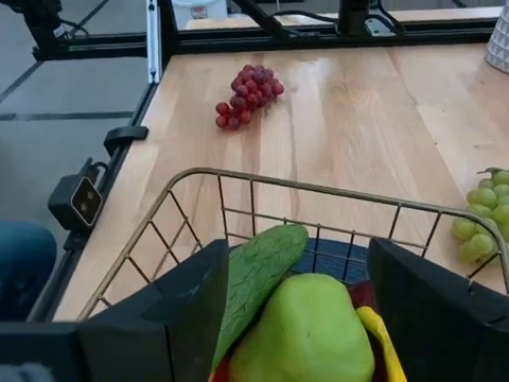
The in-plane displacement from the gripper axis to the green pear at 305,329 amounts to 11mm to the right and 73mm down.
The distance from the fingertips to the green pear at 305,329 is 88mm.
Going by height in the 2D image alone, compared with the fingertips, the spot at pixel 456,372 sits lower.
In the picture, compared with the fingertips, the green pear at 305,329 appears lower.
